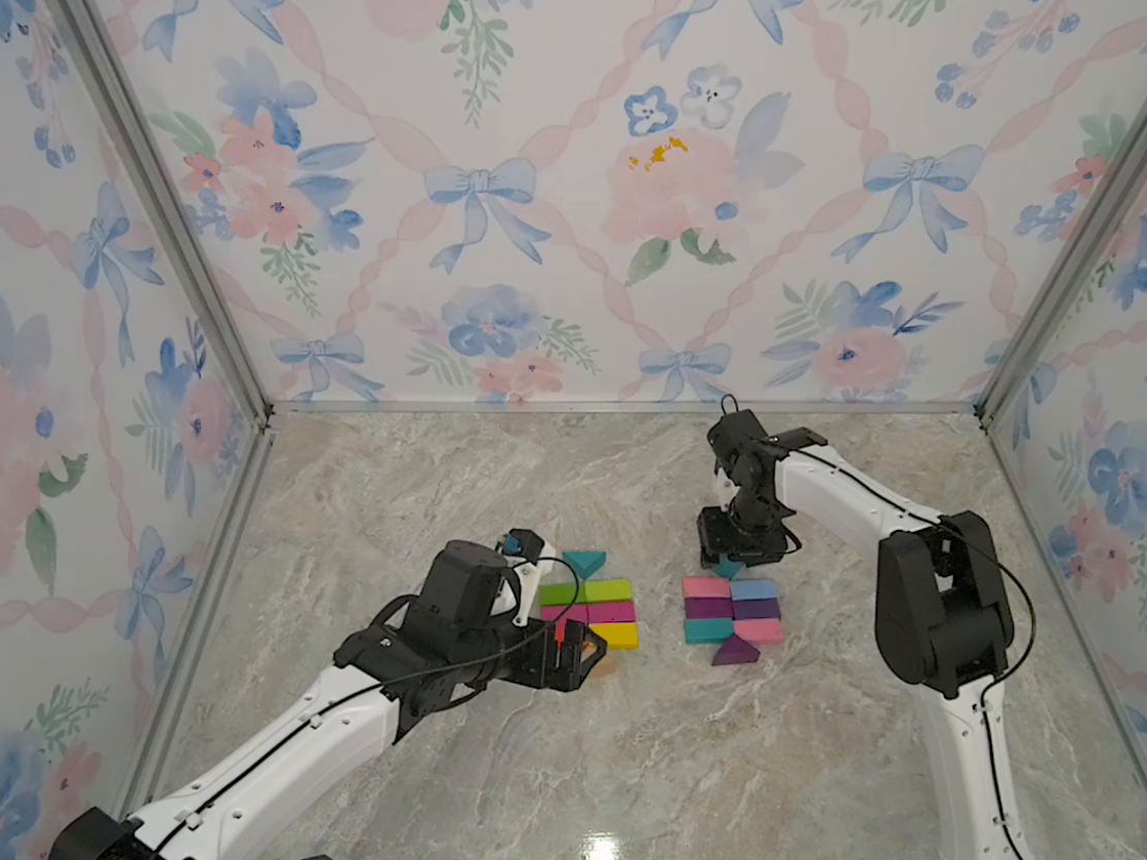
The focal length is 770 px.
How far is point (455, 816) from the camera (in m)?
0.843
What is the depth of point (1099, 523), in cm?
102.1
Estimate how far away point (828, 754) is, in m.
0.888
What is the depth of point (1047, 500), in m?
1.124
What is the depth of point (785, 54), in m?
0.861
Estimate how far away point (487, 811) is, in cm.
84.7
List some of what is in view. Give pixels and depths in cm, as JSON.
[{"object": "teal rectangular block", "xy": [697, 630], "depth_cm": 98.7}, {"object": "lime green block", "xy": [600, 590], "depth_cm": 101.1}, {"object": "purple block", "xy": [698, 607], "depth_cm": 99.8}]
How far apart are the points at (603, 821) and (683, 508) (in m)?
0.450
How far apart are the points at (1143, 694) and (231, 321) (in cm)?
131.3
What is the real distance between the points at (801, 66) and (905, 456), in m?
0.590
